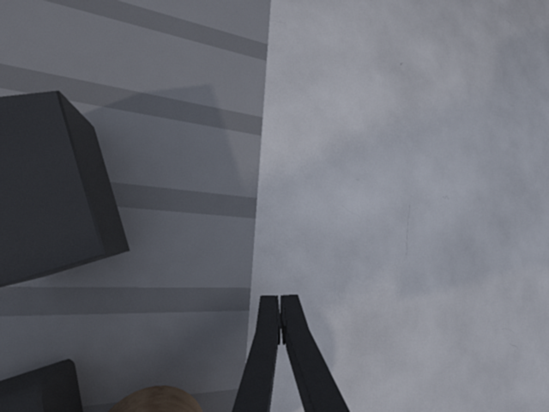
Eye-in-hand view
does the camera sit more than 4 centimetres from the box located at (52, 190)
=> Yep.
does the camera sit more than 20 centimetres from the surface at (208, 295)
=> Nope.
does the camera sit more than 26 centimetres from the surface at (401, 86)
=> Nope.
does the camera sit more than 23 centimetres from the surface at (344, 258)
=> Nope.
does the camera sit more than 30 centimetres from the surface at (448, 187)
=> Nope.
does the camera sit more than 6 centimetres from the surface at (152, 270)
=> Yep.
